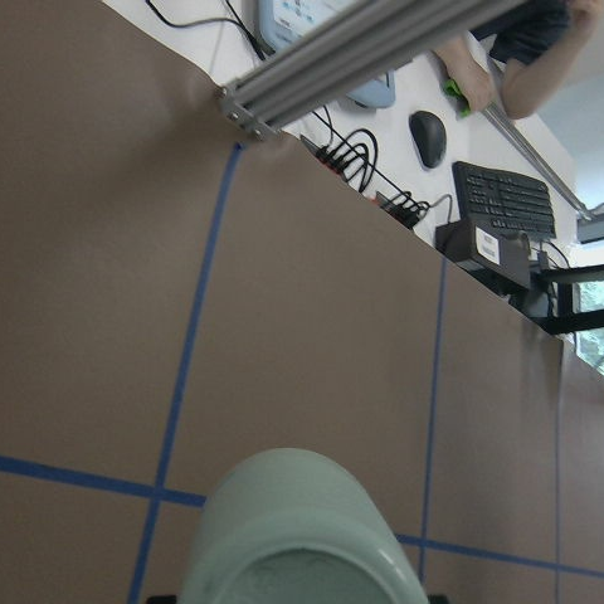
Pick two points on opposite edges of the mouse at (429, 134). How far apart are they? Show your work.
Actual span ≈ 10.0 cm
Opposite edges: (420, 111), (440, 163)
Span in pixels = √((440 − 420)² + (163 − 111)²) = 56 px
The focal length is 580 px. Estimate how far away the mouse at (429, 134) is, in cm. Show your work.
Depth = focal length × actual span / span in pixels = 580 × 10.0 / 56 = 103.6 cm
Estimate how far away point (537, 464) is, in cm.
94.1
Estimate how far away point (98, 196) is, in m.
0.481
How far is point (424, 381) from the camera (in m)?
0.759
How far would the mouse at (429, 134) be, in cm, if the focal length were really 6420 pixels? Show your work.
Depth = focal length × actual span / span in pixels = 6420 × 10.0 / 56 = 1146.4 cm
